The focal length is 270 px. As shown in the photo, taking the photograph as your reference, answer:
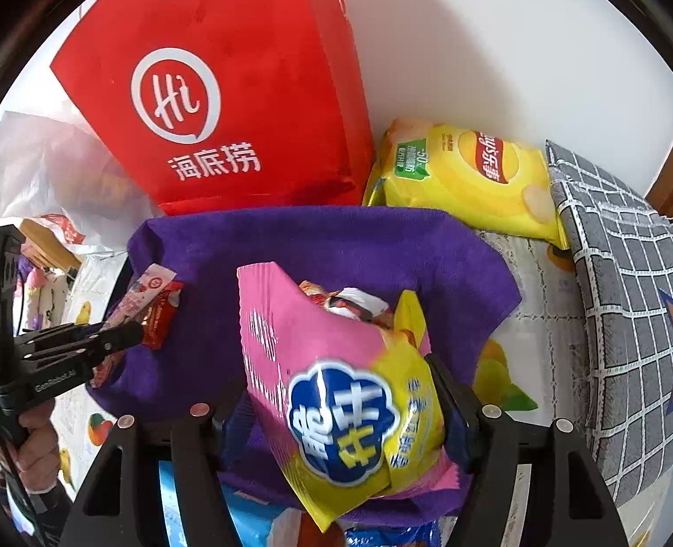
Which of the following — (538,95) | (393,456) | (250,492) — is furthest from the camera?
(538,95)

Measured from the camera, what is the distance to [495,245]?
20.2cm

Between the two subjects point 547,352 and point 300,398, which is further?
point 547,352

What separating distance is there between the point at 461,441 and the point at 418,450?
15mm

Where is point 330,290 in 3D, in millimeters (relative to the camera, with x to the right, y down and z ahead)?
(-4, 13, 207)

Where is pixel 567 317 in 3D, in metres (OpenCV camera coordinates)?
(0.189, 0.033, 0.159)

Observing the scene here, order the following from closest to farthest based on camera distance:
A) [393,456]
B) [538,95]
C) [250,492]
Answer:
[393,456]
[250,492]
[538,95]

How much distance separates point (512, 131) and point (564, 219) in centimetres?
13.2

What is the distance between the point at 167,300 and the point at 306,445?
21.7 centimetres

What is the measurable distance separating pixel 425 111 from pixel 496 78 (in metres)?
0.09

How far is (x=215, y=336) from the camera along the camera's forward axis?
0.684 feet

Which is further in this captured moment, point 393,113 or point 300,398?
point 393,113

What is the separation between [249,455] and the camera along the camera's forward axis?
0.499ft

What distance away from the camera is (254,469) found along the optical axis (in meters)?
0.14

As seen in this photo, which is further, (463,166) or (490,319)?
(463,166)

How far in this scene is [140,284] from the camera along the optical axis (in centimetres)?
19.0

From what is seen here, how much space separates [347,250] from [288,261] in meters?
0.05

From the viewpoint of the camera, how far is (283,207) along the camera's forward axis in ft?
0.71

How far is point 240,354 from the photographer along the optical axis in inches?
7.73

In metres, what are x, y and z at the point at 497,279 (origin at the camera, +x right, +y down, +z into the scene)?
(0.111, 0.003, 0.163)

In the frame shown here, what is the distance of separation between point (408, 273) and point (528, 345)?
10.9 centimetres

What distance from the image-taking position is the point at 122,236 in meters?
0.27

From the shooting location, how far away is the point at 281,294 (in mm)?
94
